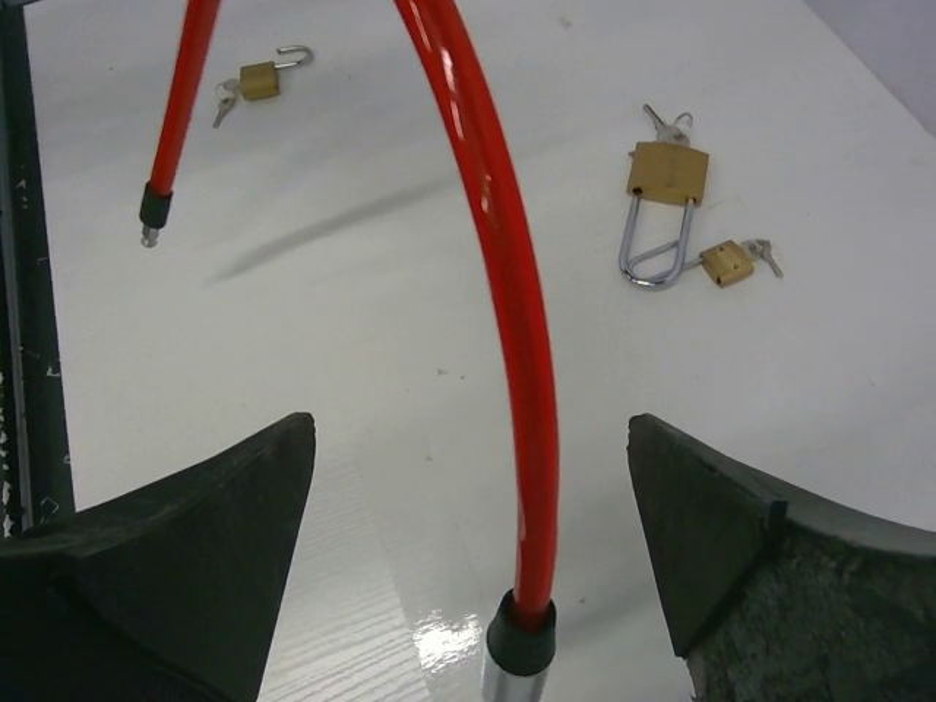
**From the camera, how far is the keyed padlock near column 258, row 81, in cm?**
51.6 cm

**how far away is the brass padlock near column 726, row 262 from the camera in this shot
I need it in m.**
0.406 m

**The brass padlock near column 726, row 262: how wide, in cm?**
3.0 cm

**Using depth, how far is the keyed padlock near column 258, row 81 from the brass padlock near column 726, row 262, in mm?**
432 mm

